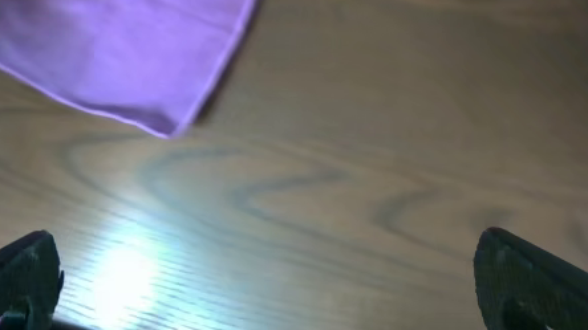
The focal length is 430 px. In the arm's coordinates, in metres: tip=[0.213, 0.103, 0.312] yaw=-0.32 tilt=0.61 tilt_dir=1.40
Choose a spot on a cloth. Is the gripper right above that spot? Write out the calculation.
Cloth: at (109, 13)
Going straight down, the gripper lands at: (296, 201)
Error right in the picture ≈ -0.200 m
Error up in the picture ≈ 0.195 m
Picture right, in the arm's axes = (cos(yaw), sin(yaw)) = (cos(-0.32), sin(-0.32)) = (0.949, -0.315)
Picture up, in the arm's axes = (-sin(yaw), cos(yaw)) = (0.315, 0.949)
Move = error right × picture right + error up × picture up = -0.200 × (0.949, -0.315) + 0.195 × (0.315, 0.949) = (-0.128, 0.248) m
Goal = tip + move = (0.213, 0.103) + (-0.128, 0.248) = (0.085, 0.351) m
Distance to move = √((-0.128)² + 0.248²) = 0.279 m
Lined up (within 0.02 m)? 0.279 ≥ 0.02, so no
